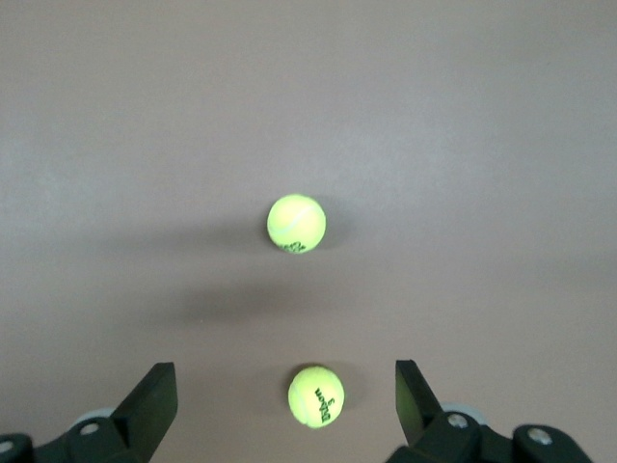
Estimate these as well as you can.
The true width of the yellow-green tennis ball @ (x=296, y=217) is 7 centimetres.
